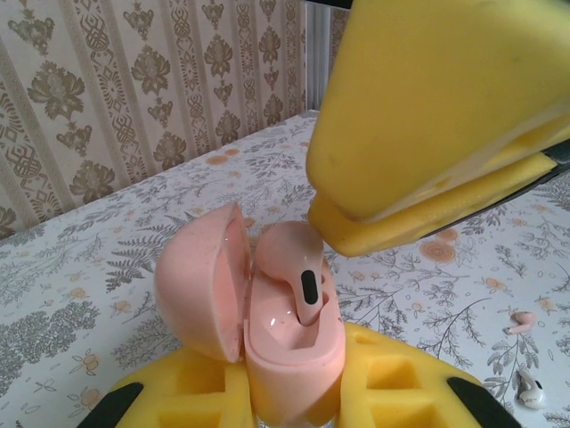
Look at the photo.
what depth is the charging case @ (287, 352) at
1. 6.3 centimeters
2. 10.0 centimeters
1
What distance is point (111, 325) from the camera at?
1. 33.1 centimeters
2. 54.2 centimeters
1
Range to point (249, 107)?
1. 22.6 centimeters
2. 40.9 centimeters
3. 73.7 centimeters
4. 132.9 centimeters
3
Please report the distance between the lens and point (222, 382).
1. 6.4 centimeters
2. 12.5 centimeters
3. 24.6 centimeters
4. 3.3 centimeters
1
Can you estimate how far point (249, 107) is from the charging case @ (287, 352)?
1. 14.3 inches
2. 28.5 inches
2
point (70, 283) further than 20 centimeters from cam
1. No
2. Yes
2
